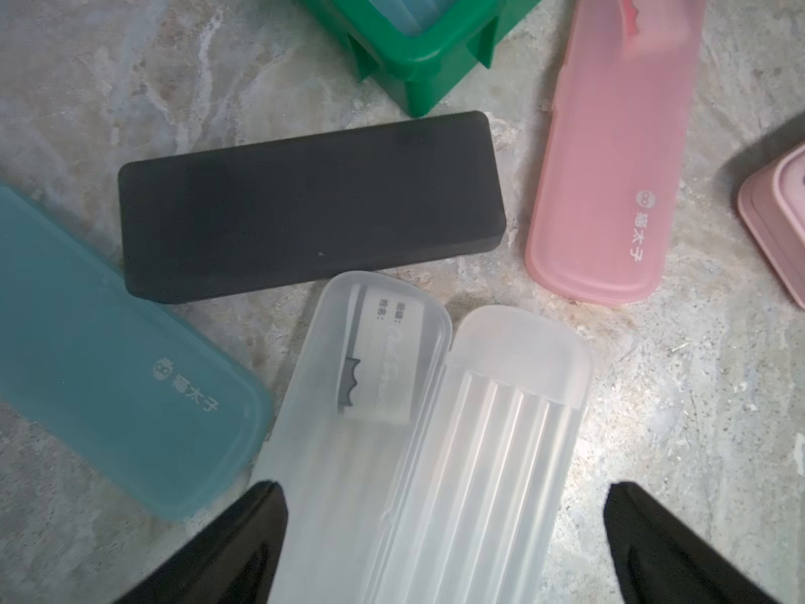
In which direction, right or left, would the blue case near (84, 353) travel across the frame if it were taken away from the middle?
=> left
Between saying the blue case near (84, 353) is on the photo's right and saying it is on the photo's left, which is the mistake, the first or the second?
=> the first
